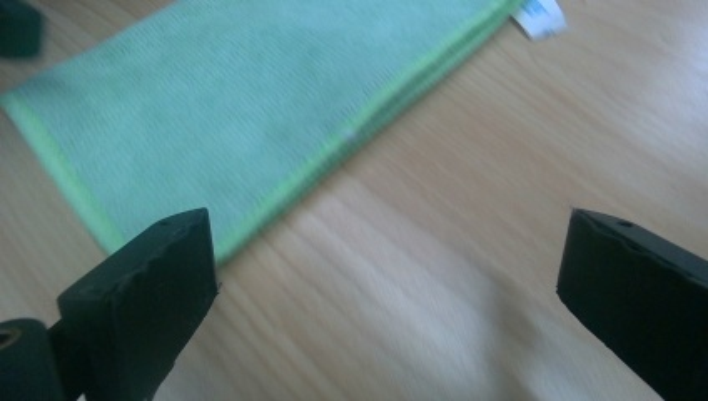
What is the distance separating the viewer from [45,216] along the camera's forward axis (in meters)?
0.135

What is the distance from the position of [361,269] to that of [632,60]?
0.154 m

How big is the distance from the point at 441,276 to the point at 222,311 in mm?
71

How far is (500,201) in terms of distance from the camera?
0.428 ft

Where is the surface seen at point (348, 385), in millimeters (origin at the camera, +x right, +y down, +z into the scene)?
(-2, 54, 105)

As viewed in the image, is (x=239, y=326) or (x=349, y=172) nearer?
(x=239, y=326)

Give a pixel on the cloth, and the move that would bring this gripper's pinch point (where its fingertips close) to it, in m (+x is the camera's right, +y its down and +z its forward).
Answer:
(234, 109), offset (-0.057, -0.044, 0.036)

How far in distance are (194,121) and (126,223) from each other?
4.8cm

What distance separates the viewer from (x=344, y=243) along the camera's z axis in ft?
0.411

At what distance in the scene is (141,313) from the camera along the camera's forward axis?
0.198 feet

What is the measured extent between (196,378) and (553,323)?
0.109 m

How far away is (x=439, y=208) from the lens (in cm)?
13.0

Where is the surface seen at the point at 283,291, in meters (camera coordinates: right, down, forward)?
(-0.023, 0.030, 0.118)

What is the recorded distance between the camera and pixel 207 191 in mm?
131

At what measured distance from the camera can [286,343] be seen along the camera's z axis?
111 mm

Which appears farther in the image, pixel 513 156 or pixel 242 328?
pixel 513 156

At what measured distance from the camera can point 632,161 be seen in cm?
13.6

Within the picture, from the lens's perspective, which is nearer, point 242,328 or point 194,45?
point 242,328
